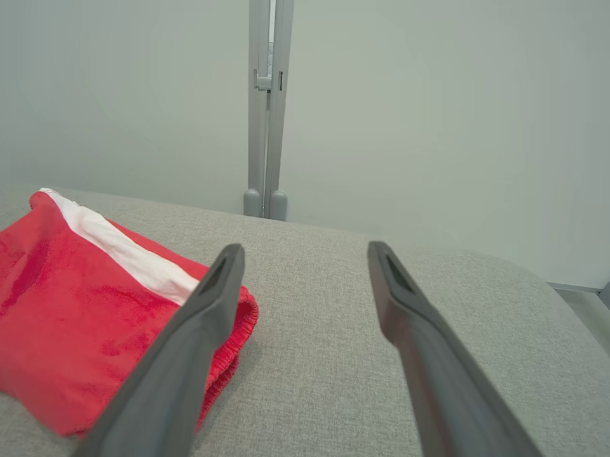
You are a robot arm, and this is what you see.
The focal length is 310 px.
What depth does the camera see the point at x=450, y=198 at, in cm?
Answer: approximately 72.8 cm
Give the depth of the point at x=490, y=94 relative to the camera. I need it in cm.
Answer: approximately 59.8 cm
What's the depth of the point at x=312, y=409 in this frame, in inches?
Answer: approximately 8.7 in
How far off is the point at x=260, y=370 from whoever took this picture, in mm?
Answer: approximately 237 mm
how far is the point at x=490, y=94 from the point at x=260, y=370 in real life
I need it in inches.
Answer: approximately 25.3 in
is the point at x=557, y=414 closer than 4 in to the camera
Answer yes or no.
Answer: no
